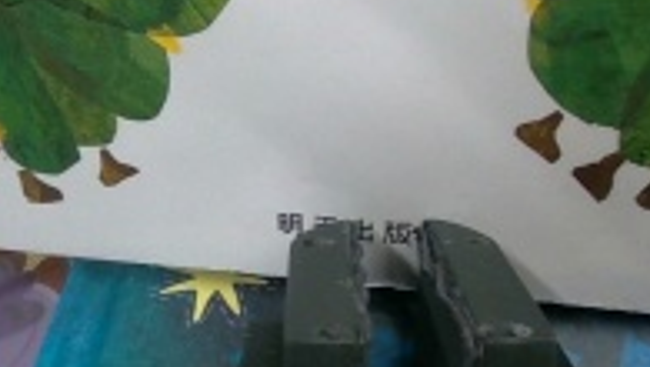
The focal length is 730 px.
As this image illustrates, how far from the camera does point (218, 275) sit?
4.73 inches

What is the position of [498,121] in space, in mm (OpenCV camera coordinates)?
(20, -7, 84)

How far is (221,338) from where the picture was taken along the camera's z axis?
11.3 cm

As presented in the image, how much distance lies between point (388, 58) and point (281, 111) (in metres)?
0.015

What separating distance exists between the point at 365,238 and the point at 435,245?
0.036 feet

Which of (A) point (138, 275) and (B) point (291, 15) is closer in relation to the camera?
(B) point (291, 15)

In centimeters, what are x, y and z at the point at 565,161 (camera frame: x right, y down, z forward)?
(2.8, -0.2, 8.5)

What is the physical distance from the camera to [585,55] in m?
0.079

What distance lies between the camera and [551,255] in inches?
3.52

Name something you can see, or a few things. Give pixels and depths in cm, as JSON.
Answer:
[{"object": "yellow star", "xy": [208, 288], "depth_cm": 11.9}, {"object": "cover", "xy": [358, 41], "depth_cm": 8.4}]

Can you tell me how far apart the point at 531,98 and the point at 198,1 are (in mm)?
40

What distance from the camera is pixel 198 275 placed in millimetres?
120

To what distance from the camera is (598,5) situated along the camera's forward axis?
0.250 ft

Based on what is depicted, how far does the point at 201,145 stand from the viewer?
94 mm

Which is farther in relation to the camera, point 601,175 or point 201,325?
point 201,325

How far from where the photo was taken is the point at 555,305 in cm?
9.7
